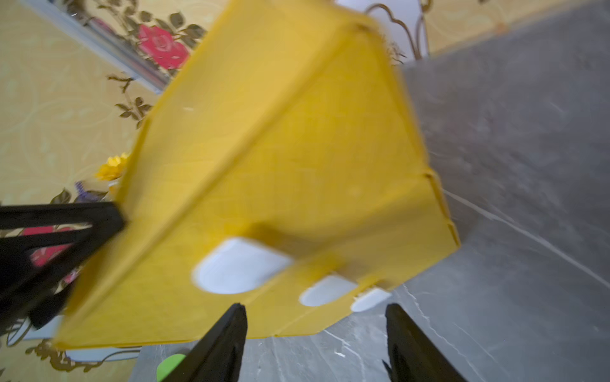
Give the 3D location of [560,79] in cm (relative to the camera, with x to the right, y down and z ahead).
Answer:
(24.6, -10.4, 21.1)

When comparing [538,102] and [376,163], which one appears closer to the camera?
[376,163]

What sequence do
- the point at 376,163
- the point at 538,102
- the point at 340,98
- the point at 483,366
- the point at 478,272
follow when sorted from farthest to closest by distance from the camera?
the point at 538,102 → the point at 478,272 → the point at 483,366 → the point at 376,163 → the point at 340,98

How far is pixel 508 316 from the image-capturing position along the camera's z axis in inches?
6.66

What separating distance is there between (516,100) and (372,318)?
0.862ft

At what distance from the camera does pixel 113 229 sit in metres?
0.128

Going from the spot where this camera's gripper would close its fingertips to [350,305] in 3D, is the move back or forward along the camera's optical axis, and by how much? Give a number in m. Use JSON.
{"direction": "forward", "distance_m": 0.114}

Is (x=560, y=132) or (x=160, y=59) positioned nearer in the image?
(x=560, y=132)

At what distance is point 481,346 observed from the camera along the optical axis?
0.171 metres

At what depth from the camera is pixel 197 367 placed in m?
0.061

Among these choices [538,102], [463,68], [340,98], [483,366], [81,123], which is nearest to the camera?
[340,98]

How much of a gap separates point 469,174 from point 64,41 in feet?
2.598

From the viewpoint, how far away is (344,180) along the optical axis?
89 millimetres

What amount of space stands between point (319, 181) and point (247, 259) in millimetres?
46

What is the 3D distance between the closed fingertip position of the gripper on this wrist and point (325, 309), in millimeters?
114

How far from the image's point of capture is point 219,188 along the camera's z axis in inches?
3.12

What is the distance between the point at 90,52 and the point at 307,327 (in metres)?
0.707

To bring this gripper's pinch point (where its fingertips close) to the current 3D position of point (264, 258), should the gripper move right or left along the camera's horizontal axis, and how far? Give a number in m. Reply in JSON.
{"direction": "left", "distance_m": 0.022}

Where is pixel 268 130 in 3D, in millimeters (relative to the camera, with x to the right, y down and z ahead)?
(-13, -18, 66)

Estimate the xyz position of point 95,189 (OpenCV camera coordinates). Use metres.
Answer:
(-0.495, -0.005, 0.491)

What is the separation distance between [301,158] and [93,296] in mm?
126

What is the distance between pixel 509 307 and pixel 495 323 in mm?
16

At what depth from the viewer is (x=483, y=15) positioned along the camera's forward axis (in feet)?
0.946

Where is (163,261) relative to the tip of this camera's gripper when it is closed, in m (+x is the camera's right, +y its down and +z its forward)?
(-0.070, -0.021, 0.005)

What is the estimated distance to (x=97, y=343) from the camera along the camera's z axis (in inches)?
5.17

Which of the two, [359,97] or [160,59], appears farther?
[160,59]

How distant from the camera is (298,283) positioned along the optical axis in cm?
14.5
